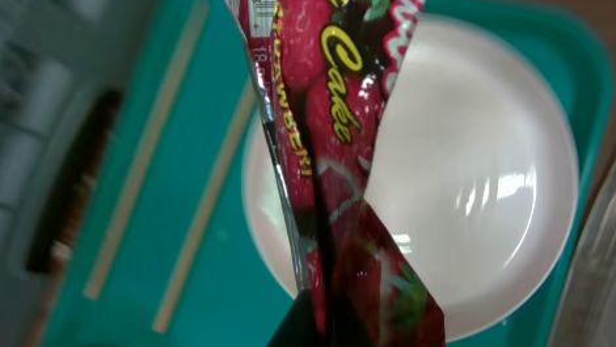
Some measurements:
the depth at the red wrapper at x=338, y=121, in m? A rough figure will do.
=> Roughly 0.08 m.
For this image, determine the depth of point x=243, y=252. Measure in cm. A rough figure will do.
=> Roughly 29 cm.
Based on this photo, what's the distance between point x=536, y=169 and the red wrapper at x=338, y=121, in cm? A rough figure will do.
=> Roughly 18 cm.
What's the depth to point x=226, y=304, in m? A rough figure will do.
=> Roughly 0.29 m.
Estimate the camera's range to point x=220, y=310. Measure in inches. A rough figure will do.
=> Roughly 11 in.
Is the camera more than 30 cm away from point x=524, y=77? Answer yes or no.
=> No.
